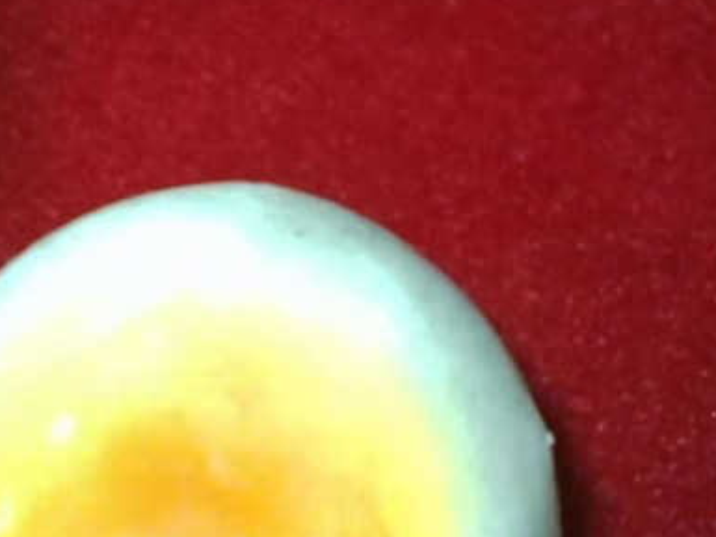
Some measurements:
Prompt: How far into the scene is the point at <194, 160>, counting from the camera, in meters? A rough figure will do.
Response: Somewhere near 0.14 m.

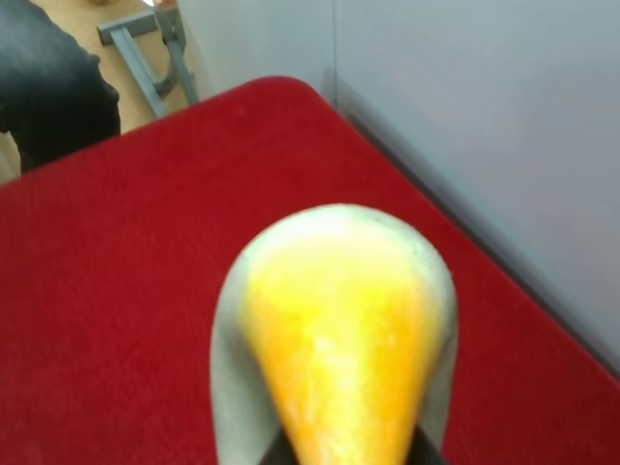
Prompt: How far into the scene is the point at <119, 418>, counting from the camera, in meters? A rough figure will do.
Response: Somewhere near 0.33 m.

